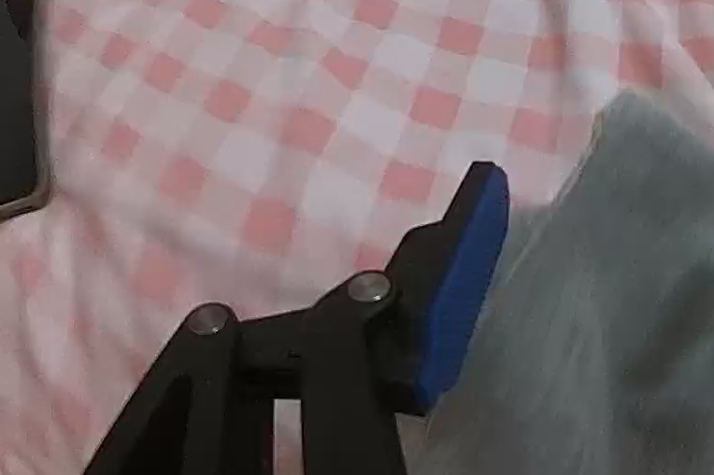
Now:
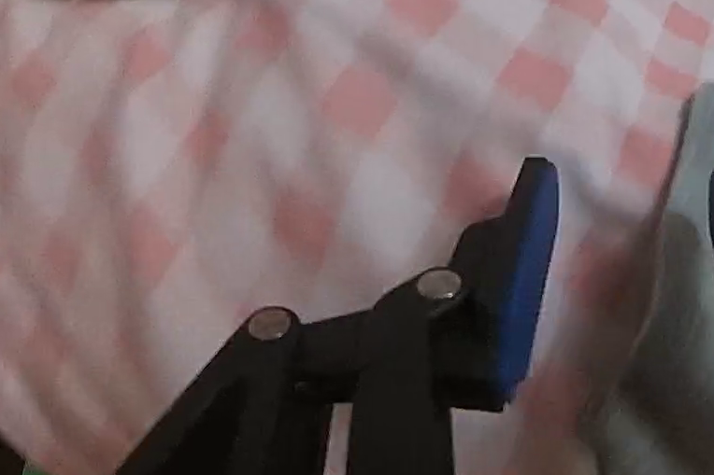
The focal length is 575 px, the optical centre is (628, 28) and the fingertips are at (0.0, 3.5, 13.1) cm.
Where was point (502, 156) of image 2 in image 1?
[258, 299]
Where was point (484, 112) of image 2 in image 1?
[234, 266]
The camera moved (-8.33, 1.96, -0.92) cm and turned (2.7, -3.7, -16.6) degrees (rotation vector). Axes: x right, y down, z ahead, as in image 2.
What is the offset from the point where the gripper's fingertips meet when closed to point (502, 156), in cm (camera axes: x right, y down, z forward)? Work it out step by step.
Same point in image 1: (258, 299)
Lens distortion: too large to triangulate
Estimated depth ≈ 13.7 cm
Right of the camera = (x − centre x) × depth / focal length = (502 − 628) × 13.7 / 575 = -3.0 cm
Down from the camera = (y − centre y) × depth / focal length = (156 − 28) × 13.7 / 575 = 3.0 cm
From the fingertips = (right, down, depth) − fingertips = (-3.0, 3.0, 13.7) − (0.0, 3.5, 13.1) = (-3.0, -0.5, 0.6) cm
Between the fingers? maybe
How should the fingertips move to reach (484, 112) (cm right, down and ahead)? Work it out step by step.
Same point in image 1: (234, 266)
Lens distortion: too large to triangulate
Estimated depth ≈ 14.0 cm
Right of the camera = (x − centre x) × depth / focal length = (484 − 628) × 14.0 / 575 = -3.5 cm
Down from the camera = (y − centre y) × depth / focal length = (112 − 28) × 14.0 / 575 = 2.0 cm
From the fingertips = (right, down, depth) − fingertips = (-3.5, 2.0, 14.0) − (0.0, 3.5, 13.1) = (-3.5, -1.5, 0.9) cm
Between the fingers? maybe
